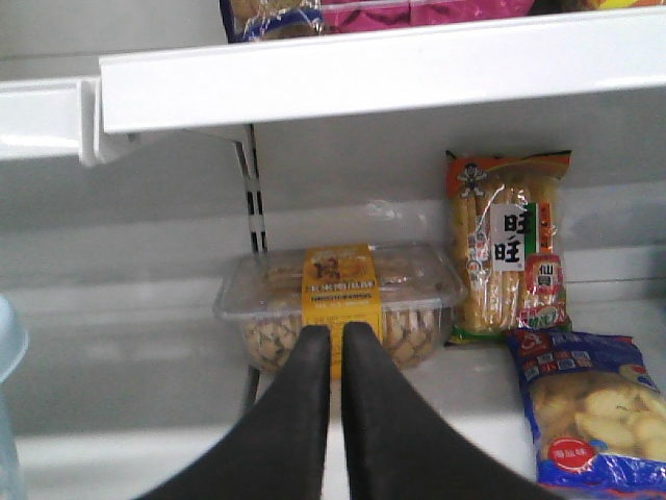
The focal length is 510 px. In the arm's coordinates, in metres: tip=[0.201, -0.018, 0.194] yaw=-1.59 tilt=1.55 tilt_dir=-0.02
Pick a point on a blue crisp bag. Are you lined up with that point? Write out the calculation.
Blue crisp bag: at (588, 407)
Spot straight below the gripper: (333, 362)
Offset right in the picture ≈ 0.181 m
Offset up in the picture ≈ 0.212 m (as if seen from straight overhead; perspective puts the point's pixel below the landing spot)
Picture right, in the arm's axes = (cos(yaw), sin(yaw)) = (cos(-1.59), sin(-1.59)) = (-0.019, -1.000)
Picture up, in the arm's axes = (-sin(yaw), cos(yaw)) = (1.000, -0.019)
Move = offset right × picture right + offset up × picture up = 0.181 × (-0.019, -1.000) + 0.212 × (1.000, -0.019) = (0.209, -0.185) m
Target = tip + move = (0.201, -0.018) + (0.209, -0.185) = (0.410, -0.203) m
Distance to move = √(0.209² + (-0.185)²) = 0.279 m
Lined up (within 0.02 m)? 0.279 ≥ 0.02, so no
